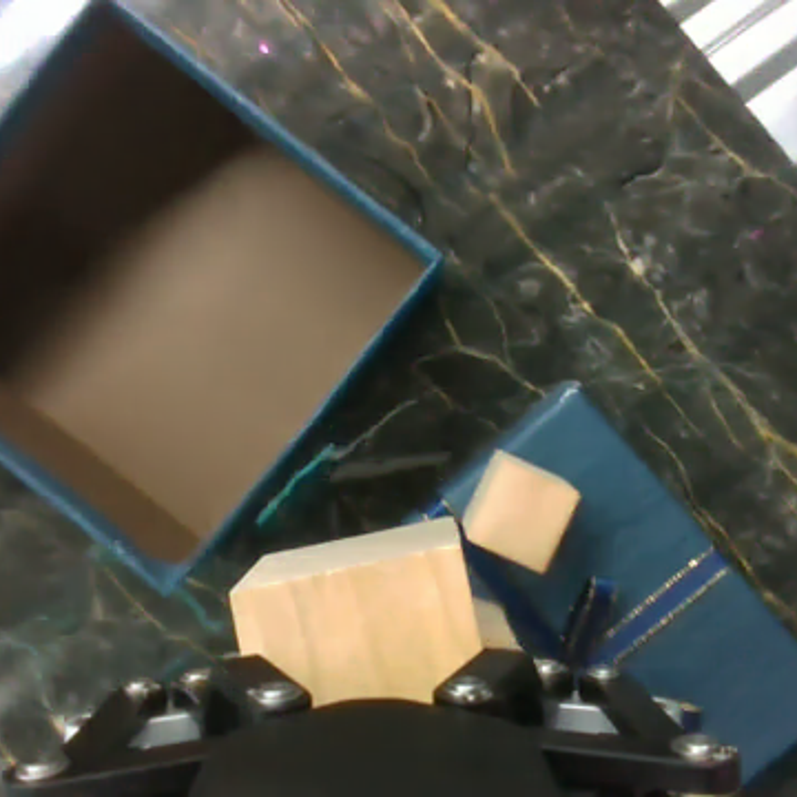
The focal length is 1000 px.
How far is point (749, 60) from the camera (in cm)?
38.7
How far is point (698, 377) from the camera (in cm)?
38.9
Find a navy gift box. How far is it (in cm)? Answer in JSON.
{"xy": [149, 284], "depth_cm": 39.4}
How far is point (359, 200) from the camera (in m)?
0.33
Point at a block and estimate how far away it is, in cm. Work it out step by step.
Location: (523, 505)
Opposite edges: (477, 490), (564, 534)
Size in pixels = sqrt((564 - 477)^2 + (534 - 490)^2) = 97 px
Physical size ≈ 3.2 cm
Distance from the camera = focal length * physical size / size in pixels = 1000 * 3.2 / 97 = 33.0 cm
